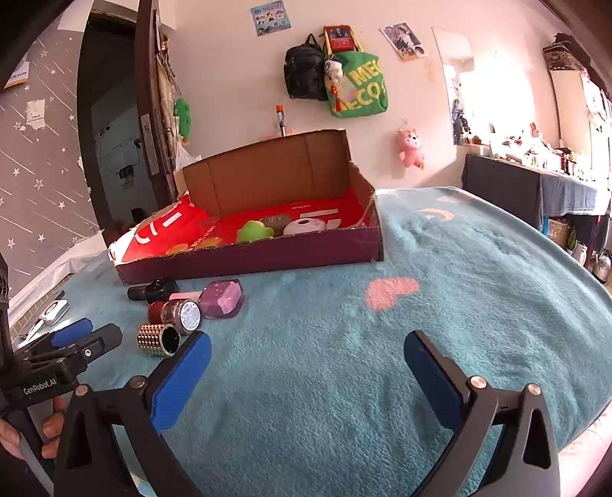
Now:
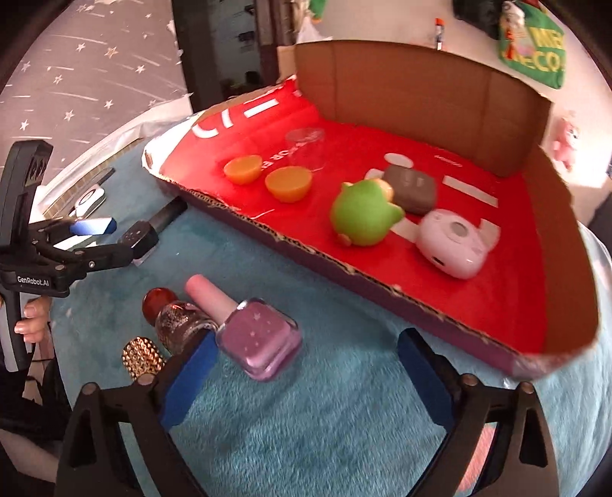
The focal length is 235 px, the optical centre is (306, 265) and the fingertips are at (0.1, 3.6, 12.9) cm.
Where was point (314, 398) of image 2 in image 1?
[262, 309]
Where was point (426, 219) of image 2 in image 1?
[285, 227]
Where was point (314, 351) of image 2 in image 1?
[252, 296]
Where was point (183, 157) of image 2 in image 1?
[133, 256]
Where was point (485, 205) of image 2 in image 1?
[329, 214]
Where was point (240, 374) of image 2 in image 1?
[217, 321]
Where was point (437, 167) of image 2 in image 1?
[293, 212]
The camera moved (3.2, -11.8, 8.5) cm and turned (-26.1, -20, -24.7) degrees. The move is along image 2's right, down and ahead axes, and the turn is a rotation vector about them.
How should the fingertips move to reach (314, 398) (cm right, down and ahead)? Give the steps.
Same point in image 1: (262, 309)
Lens distortion: large, but it mostly cancels out here
Corrected for the turn = (262, 309) rotated by (26.1, 20, 24.7) degrees = (353, 197)
Shift in y = 197 - 398 = -201 px
Pixels from centre = 197 - 265 = -68 px
Depth = (focal length × move down - pixels from centre × move ahead) / shift = (235 × (-11.8) - (-68) × 8.5) / (-201) = (-2773 - (-578)) / (-201) = -2195 / (-201) = 10.9 cm
Right of the camera ≈ 0.4 cm
Down from the camera ≈ 6.9 cm
Offset = (right, down, depth) - fingertips = (0.4, 6.9, 10.9) - (0.1, 3.6, 12.9) = (0.3, 3.3, -2.0) cm
Between the fingers? no
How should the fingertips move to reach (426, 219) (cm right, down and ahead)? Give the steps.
Same point in image 1: (285, 227)
Lens distortion: large, but it mostly cancels out here
Corrected for the turn = (285, 227) rotated by (26.1, 20, 24.7) degrees = (423, 109)
Shift in y = 109 - 219 = -110 px
Pixels from centre = 109 - 265 = -156 px
Depth = (focal length × move down - pixels from centre × move ahead) / shift = (235 × (-11.8) - (-156) × 8.5) / (-110) = (-2773 - (-1326)) / (-110) = -1447 / (-110) = 13.2 cm
Right of the camera ≈ 7.6 cm
Down from the camera ≈ -2.9 cm
Offset = (right, down, depth) - fingertips = (7.6, -2.9, 13.2) - (0.1, 3.6, 12.9) = (7.5, -6.5, 0.3) cm
Between the fingers? no
